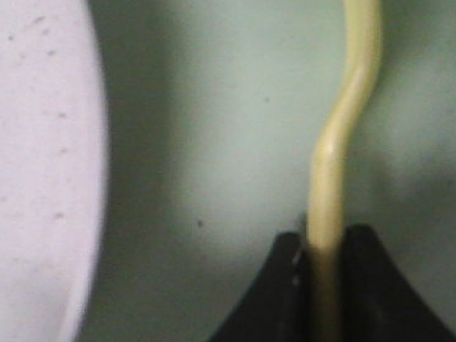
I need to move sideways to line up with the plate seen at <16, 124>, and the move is 7 centimeters left.
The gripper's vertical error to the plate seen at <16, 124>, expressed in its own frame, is 2 centimeters up.
